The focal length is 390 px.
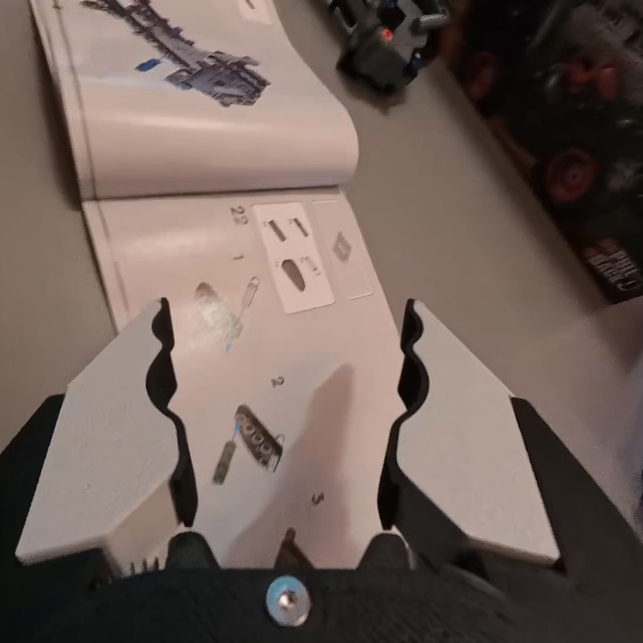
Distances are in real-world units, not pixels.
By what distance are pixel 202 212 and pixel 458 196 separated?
17.6cm

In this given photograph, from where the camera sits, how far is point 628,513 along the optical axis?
245 millimetres

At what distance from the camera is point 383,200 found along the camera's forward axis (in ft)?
0.75

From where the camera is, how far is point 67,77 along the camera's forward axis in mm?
136

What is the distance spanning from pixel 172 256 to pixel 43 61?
0.10 meters

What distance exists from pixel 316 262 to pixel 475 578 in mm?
149

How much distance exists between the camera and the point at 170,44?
17.5 centimetres

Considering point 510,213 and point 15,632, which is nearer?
point 15,632

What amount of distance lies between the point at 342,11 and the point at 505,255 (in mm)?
191

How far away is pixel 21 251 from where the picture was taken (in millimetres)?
131

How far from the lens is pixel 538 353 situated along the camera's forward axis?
0.25 meters

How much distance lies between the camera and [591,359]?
0.914 feet

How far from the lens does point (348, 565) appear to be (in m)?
0.15

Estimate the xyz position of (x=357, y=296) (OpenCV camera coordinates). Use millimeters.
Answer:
(17, -12, 196)

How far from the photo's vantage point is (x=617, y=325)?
1.014 feet

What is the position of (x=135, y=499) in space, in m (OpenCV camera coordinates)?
(-0.032, 0.030, 0.062)

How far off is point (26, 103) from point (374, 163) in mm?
175

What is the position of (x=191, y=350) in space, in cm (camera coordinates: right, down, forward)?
(-5.2, 1.2, 14.9)

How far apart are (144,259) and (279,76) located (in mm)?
116
